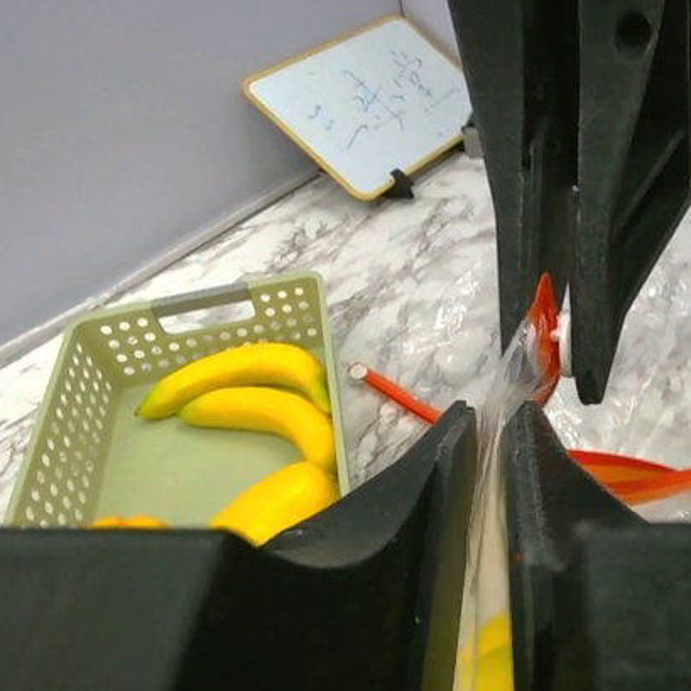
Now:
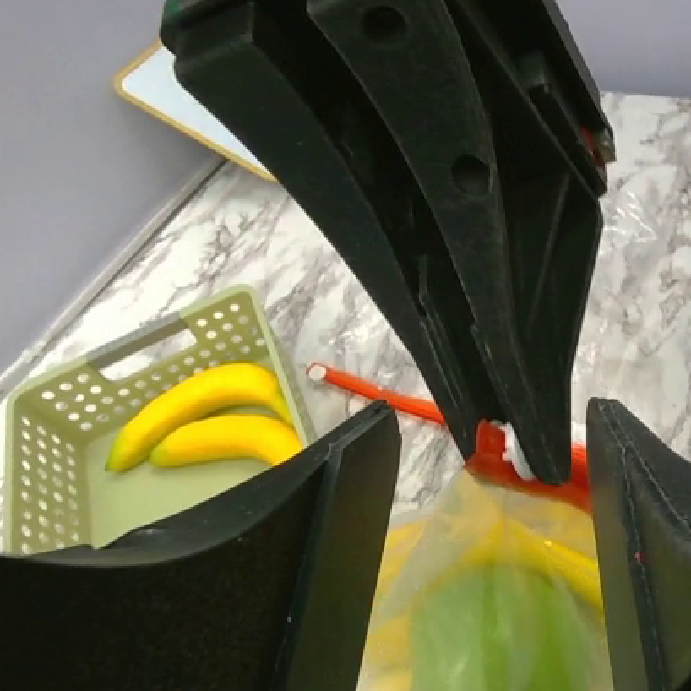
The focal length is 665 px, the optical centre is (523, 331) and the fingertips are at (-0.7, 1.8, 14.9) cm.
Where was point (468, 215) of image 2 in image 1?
[613, 72]
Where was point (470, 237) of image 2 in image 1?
[605, 96]
